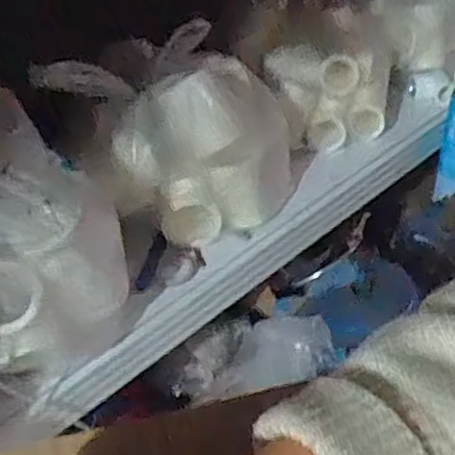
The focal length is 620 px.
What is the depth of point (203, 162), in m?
0.633
